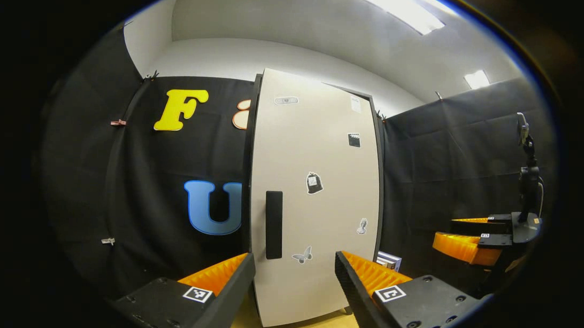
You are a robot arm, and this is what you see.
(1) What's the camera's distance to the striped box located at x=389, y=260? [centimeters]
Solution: Its depth is about 55.6cm.
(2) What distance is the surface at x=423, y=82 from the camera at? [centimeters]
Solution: I'd estimate 158.7cm.
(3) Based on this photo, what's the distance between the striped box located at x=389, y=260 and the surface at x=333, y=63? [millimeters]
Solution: Roughly 1954mm in a straight line.
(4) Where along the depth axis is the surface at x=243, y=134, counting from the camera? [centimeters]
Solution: Roughly 89.1cm from the viewpoint.
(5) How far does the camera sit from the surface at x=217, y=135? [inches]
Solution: Close to 32.8in.
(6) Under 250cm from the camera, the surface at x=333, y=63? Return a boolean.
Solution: true
